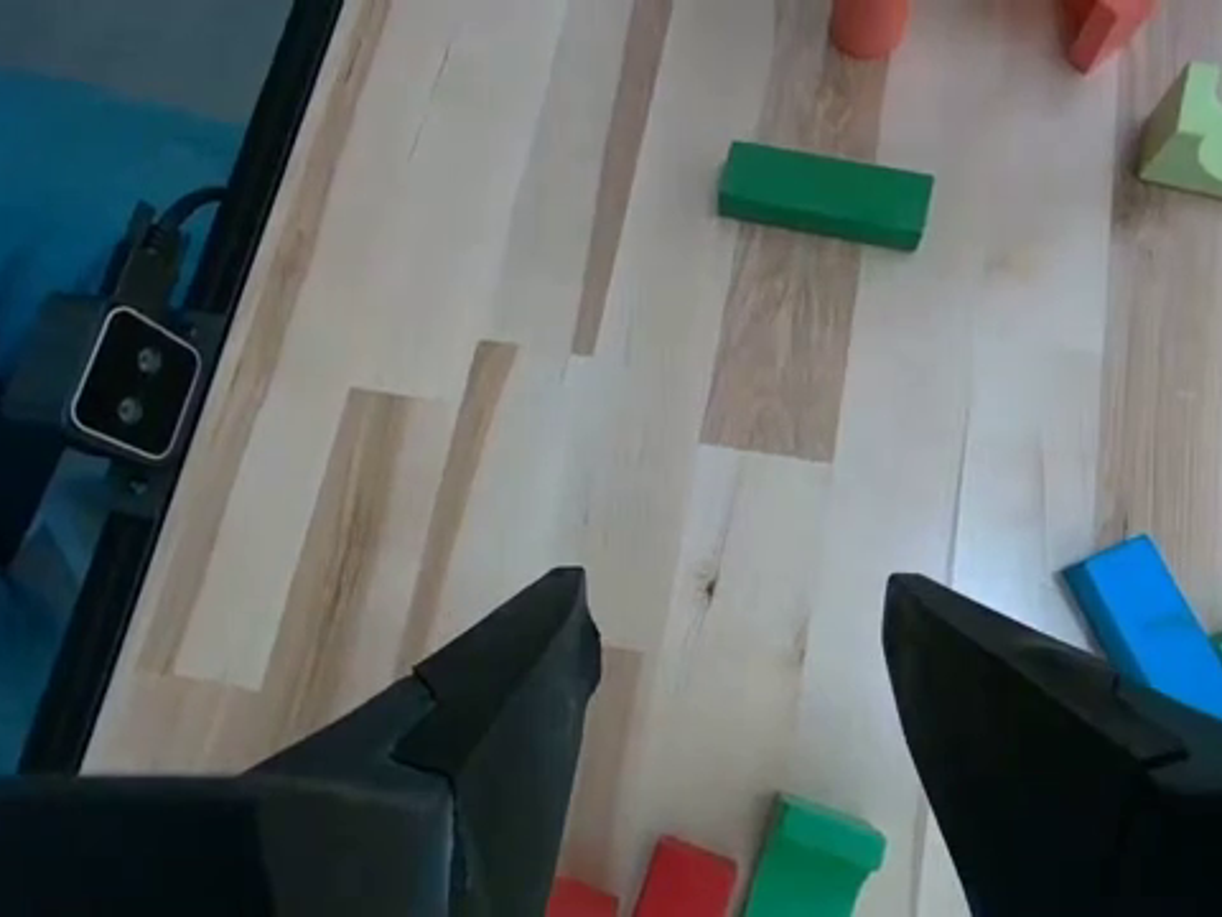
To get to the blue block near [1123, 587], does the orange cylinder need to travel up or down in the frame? down
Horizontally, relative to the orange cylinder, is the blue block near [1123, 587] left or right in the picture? right
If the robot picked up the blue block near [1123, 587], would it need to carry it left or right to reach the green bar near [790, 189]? left
